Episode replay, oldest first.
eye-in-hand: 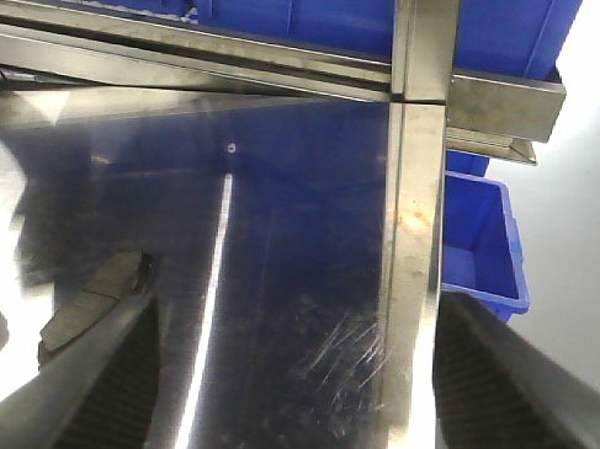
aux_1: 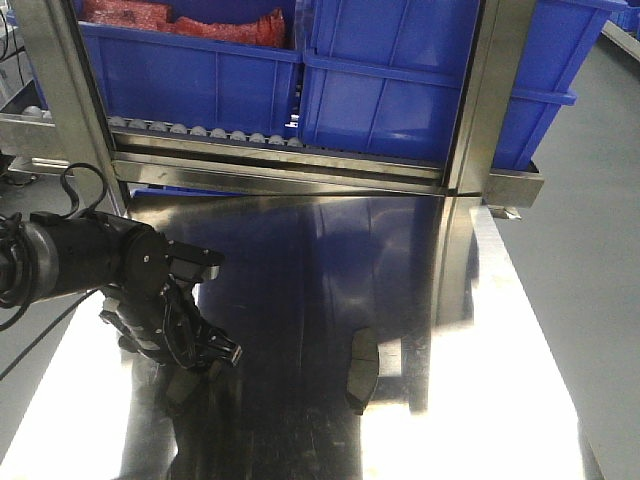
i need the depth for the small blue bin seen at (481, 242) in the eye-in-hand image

The small blue bin seen at (481, 242) in the eye-in-hand image sits about 131 cm away.

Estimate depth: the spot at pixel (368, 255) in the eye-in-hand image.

48 cm.

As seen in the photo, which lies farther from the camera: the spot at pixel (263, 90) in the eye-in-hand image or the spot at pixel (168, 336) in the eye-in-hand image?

The spot at pixel (263, 90) in the eye-in-hand image is the more distant one.

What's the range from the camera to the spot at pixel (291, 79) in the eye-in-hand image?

I'd estimate 72 cm.

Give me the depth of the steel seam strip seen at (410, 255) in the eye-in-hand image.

It's roughly 47 cm from the lens.

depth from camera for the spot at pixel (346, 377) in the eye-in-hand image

Looks like 39 cm.

